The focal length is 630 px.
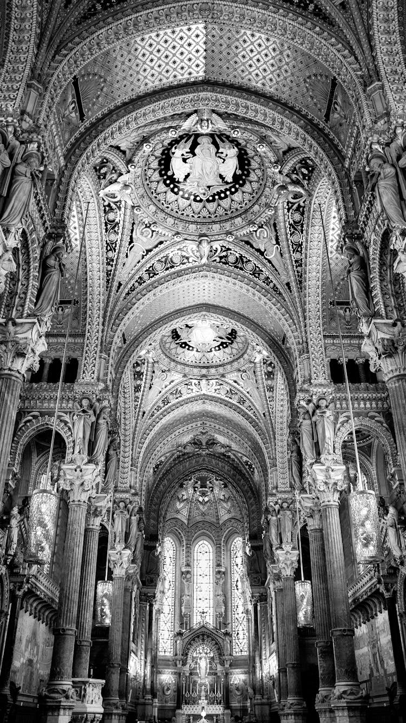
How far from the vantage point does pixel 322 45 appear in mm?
11383

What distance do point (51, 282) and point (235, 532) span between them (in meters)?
29.5

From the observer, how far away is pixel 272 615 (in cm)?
2758

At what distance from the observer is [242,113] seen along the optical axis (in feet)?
44.8

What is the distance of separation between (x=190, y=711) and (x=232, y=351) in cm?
1962

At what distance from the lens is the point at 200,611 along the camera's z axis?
35656 millimetres

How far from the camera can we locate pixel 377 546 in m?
10.5

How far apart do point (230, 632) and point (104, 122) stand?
2915 centimetres

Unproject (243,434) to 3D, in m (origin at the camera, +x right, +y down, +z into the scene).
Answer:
(1.85, 3.35, 29.03)

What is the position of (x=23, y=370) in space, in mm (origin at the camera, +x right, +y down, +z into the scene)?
(-2895, 152, 10156)

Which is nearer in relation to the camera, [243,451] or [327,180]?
[327,180]

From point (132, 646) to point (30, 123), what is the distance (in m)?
23.7

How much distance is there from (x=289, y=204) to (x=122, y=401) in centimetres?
1008

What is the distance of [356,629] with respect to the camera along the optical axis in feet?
62.2

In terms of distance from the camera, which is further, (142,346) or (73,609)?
(142,346)

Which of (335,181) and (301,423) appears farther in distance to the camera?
(301,423)

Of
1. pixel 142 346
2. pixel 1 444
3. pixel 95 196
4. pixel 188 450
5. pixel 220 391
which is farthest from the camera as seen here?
pixel 188 450

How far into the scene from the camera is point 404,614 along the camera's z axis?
42.5ft

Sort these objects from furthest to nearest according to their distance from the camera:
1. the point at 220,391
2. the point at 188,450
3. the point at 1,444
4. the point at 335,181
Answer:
1. the point at 188,450
2. the point at 220,391
3. the point at 335,181
4. the point at 1,444

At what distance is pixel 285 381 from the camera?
795 inches

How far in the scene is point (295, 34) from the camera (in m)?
11.8

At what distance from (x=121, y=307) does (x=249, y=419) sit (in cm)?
1033

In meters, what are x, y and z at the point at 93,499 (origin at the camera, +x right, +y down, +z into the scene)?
(-2.88, 3.64, 16.69)
